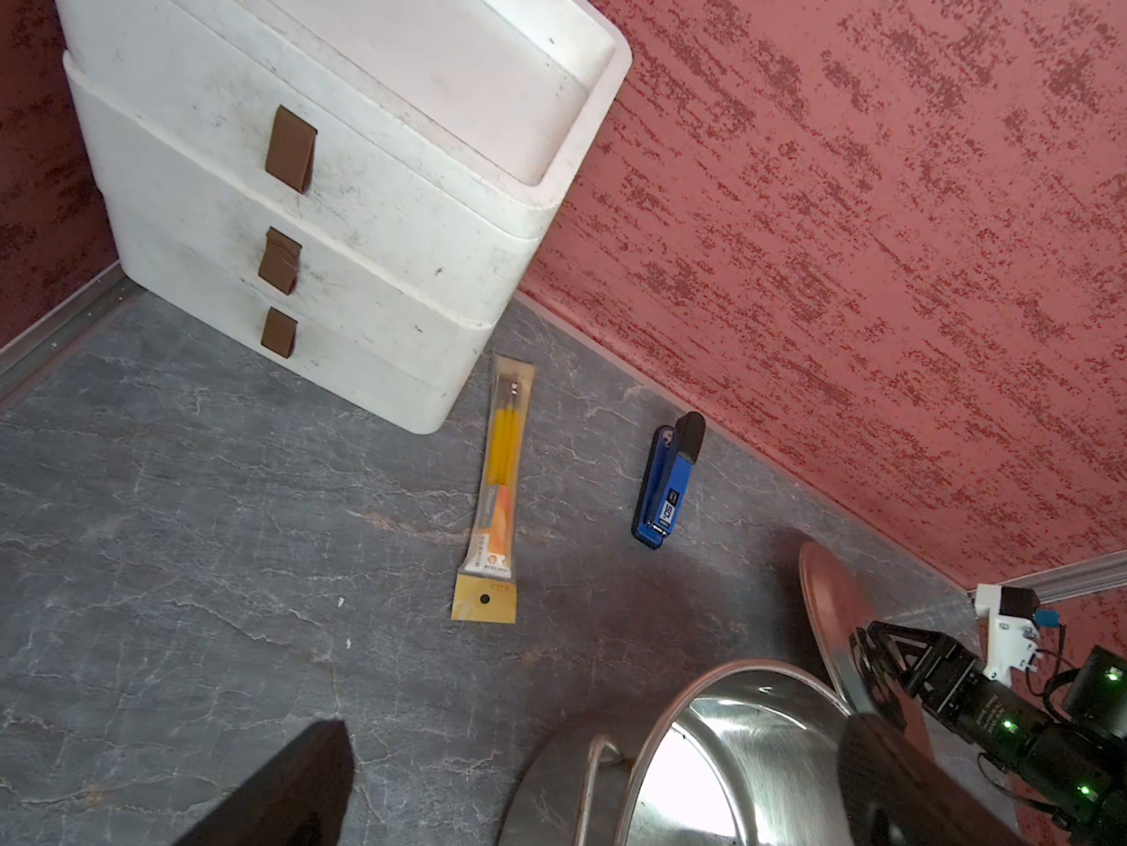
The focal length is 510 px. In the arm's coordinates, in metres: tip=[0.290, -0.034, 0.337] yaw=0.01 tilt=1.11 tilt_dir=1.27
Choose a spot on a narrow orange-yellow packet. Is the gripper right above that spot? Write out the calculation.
Narrow orange-yellow packet: at (496, 490)
Going straight down, the gripper lands at: (342, 775)
Gap right in the image: about 0.079 m
Gap up in the image: about 0.209 m
Image right, in the arm's axes = (cos(yaw), sin(yaw)) = (cos(0.01), sin(0.01)) = (1.000, 0.010)
Image up, in the arm's axes = (-sin(yaw), cos(yaw)) = (-0.010, 1.000)
Move = gap right * image right + gap up * image up = 0.079 * (1.000, 0.010) + 0.209 * (-0.010, 1.000) = (0.077, 0.210) m
Target = tip + move = (0.290, -0.034) + (0.077, 0.210) = (0.367, 0.176) m
Length of the move = sqrt(0.077^2 + 0.210^2) = 0.224 m
Lined up (within 0.02 m)? 0.224 >= 0.02, so no
